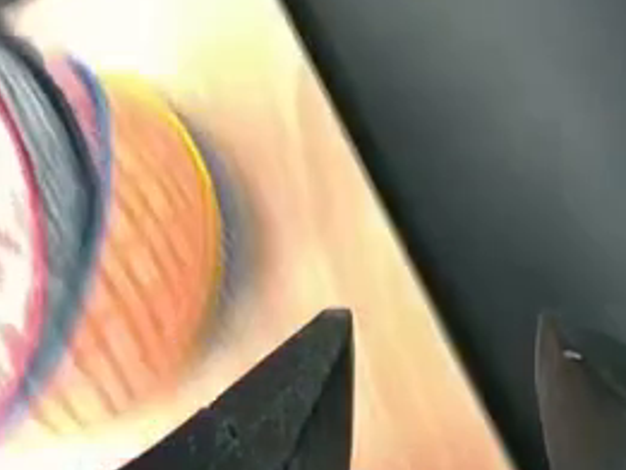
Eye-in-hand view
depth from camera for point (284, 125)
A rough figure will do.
From the viewpoint of this photo, point (284, 125) is 289mm away.
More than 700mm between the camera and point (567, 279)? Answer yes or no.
No.
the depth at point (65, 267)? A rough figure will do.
The image puts point (65, 267) at a depth of 177mm.
